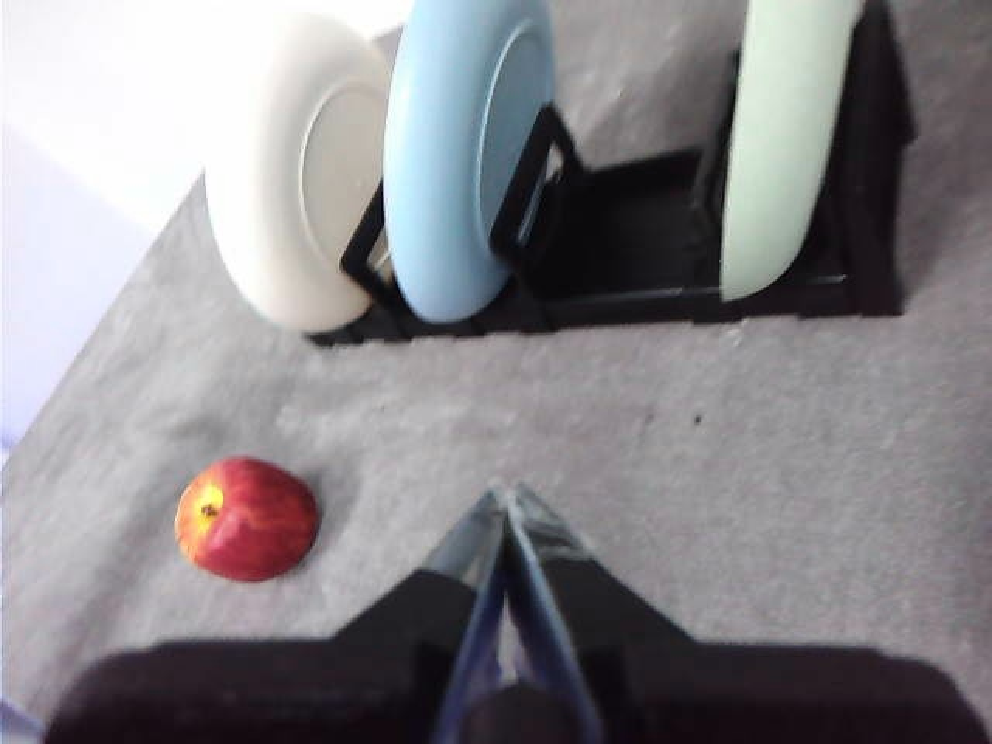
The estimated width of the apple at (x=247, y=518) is 8.1 centimeters.
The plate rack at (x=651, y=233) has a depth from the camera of 40.7 centimeters.
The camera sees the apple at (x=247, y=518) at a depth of 38.9 centimeters.
